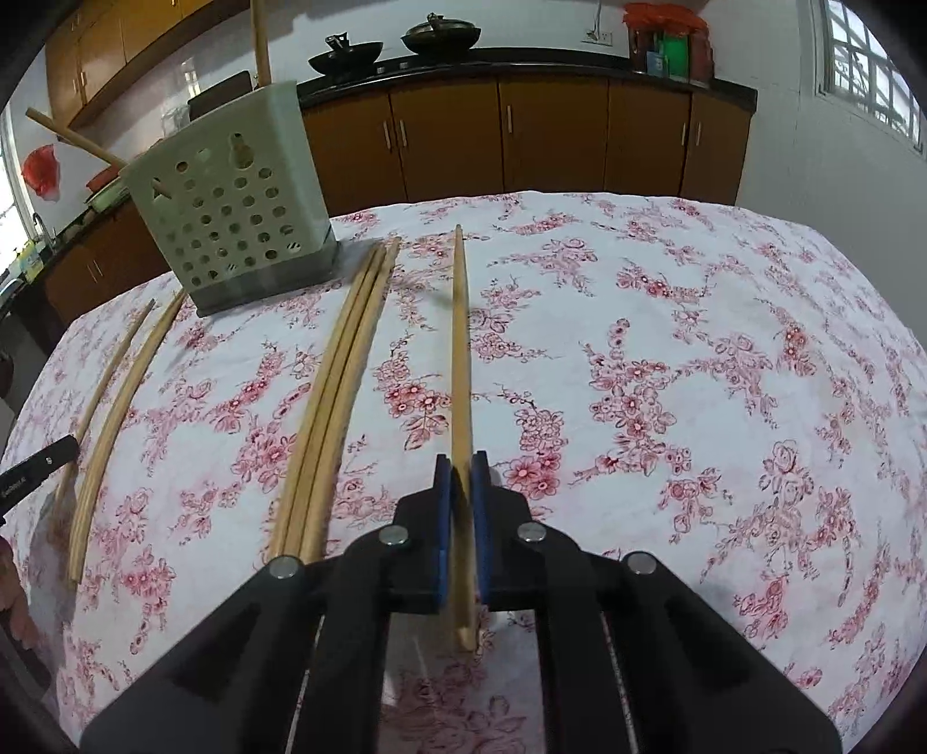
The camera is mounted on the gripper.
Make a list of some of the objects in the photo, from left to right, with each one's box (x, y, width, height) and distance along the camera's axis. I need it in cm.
- wooden cabinet: [304, 93, 102, 123]; 107.0 cm
- wooden cabinet: [390, 79, 113, 123]; 110.6 cm
- wooden cabinet: [499, 77, 109, 114]; 105.4 cm
- wooden cabinet: [604, 81, 86, 115]; 103.2 cm

